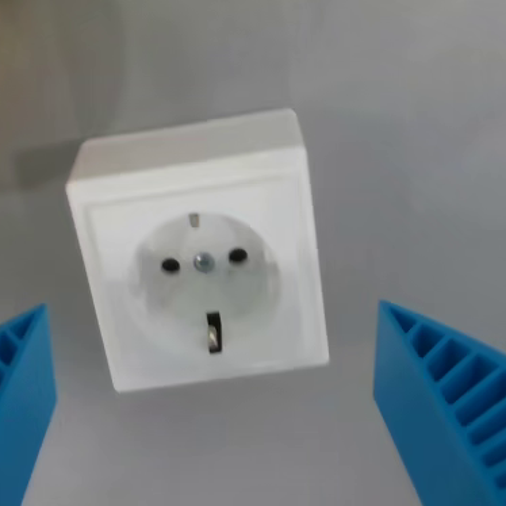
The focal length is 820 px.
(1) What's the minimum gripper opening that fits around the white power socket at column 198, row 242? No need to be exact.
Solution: Approx. 0.06 m.
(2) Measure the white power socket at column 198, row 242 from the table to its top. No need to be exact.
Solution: Approx. 0.05 m.
